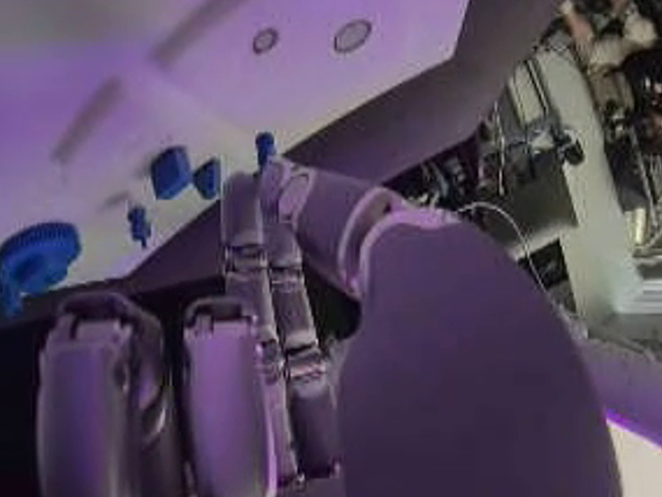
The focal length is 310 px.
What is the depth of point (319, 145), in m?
0.287
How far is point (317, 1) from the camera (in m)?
0.114
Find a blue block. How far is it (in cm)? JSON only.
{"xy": [173, 166], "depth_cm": 15.5}
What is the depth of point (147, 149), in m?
0.145
